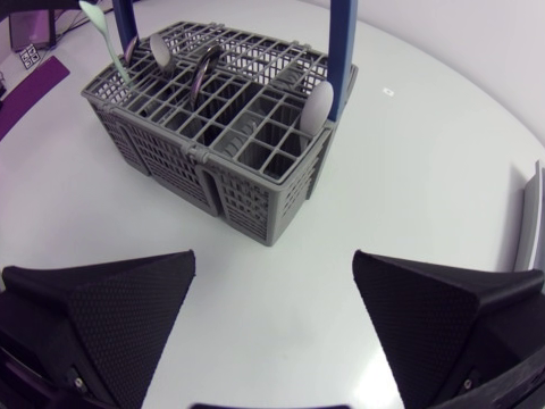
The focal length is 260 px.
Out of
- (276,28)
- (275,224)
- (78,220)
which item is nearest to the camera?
(275,224)

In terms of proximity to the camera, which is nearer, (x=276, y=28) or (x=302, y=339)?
(x=302, y=339)

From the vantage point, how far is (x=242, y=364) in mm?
195

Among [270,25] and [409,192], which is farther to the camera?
[270,25]

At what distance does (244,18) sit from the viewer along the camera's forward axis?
47.2 centimetres

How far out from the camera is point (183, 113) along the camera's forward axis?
6.39 inches

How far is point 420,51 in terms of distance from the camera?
0.454 metres

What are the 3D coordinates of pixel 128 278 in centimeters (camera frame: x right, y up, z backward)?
(-4.2, -2.2, -6.5)

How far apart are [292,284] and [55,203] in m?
0.317

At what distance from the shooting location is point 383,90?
14.36 inches

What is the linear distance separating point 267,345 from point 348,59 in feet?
0.740

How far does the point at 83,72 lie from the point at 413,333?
25.23 inches

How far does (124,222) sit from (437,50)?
70.6 cm

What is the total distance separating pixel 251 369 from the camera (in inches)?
7.60

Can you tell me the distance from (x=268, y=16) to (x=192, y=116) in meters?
0.495

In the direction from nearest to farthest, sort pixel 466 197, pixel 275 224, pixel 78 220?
1. pixel 275 224
2. pixel 78 220
3. pixel 466 197

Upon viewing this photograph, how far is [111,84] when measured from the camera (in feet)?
0.582

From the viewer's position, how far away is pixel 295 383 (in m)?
0.188

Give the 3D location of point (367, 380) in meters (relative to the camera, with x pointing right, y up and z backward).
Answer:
(0.086, -0.164, -0.187)

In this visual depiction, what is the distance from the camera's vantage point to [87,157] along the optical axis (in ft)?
0.942

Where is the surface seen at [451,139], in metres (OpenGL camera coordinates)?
(0.281, 0.099, -0.326)

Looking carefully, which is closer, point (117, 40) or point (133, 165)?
point (133, 165)

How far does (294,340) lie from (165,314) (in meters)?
0.156
